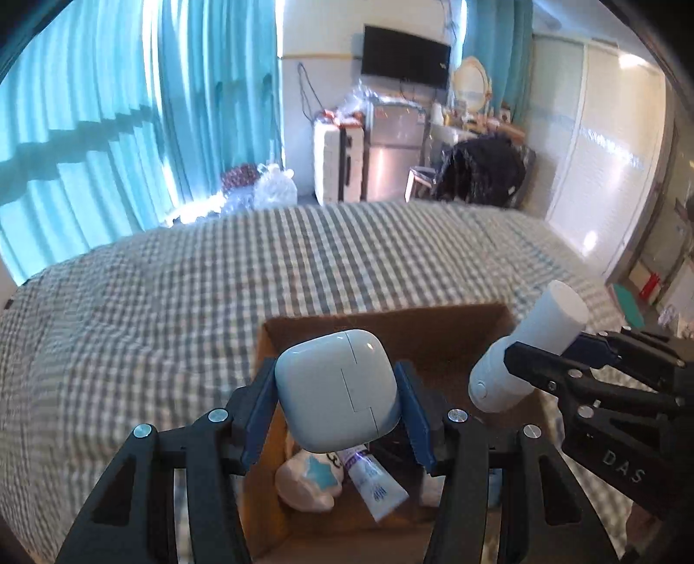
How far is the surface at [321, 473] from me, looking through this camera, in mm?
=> 166 millimetres from the camera.
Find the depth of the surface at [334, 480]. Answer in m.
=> The depth is 0.17 metres.
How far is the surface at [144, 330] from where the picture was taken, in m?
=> That's 0.30 metres.
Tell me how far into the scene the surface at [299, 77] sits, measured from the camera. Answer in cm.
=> The camera is 138 centimetres from the surface at [299, 77].
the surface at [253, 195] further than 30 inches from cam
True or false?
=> true
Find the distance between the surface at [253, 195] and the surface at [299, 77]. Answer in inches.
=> Around 37 inches, point to point.
